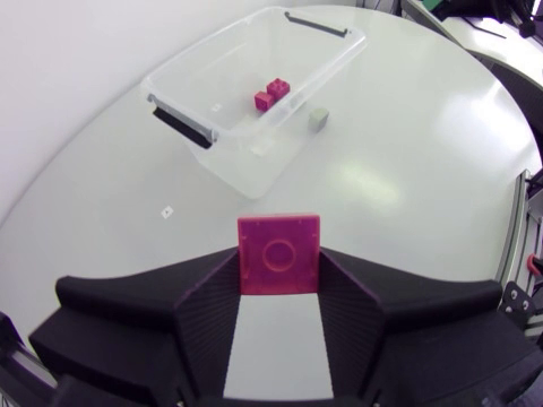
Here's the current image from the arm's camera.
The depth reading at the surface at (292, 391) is 26.5 centimetres.
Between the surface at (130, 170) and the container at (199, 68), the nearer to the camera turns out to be the container at (199, 68).
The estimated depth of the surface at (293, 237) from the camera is 9.7 centimetres.
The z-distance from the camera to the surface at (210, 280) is 6.5 centimetres.
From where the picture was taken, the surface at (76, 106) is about 45.0 centimetres away.
